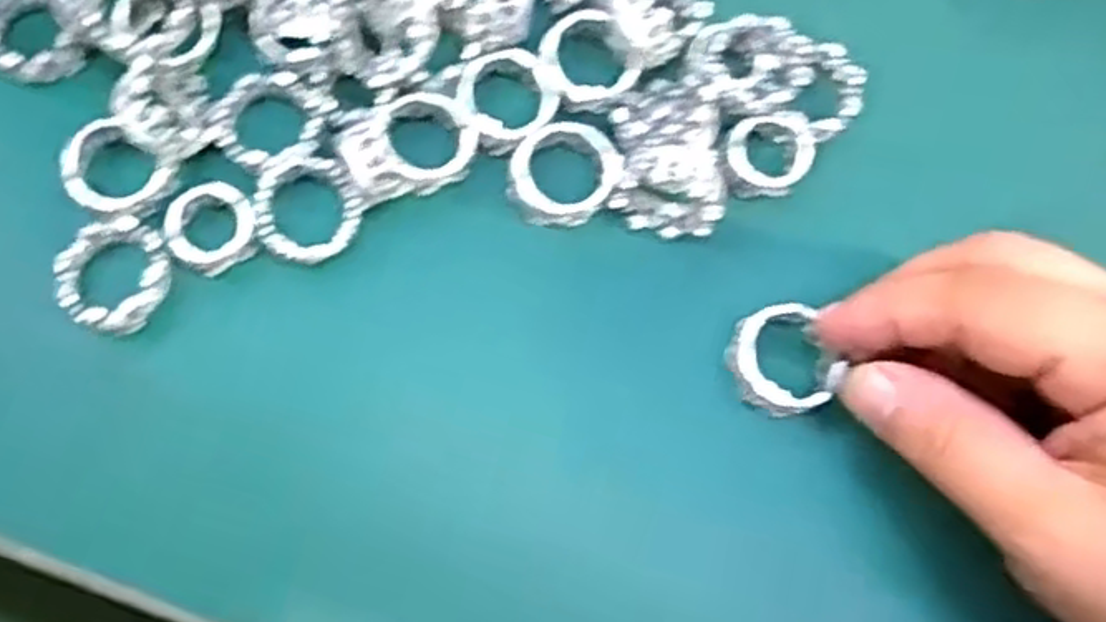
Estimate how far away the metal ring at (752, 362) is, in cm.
26.5
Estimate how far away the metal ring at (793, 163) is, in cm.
28.6
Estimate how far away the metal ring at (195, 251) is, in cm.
27.1
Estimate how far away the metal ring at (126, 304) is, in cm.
26.6
